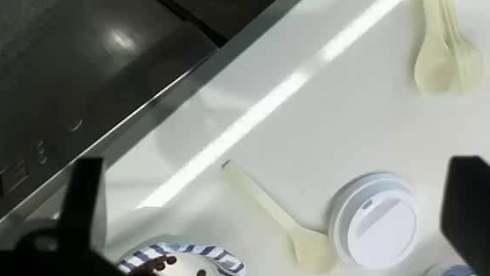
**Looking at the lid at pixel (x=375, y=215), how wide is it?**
Something like 7.8cm.

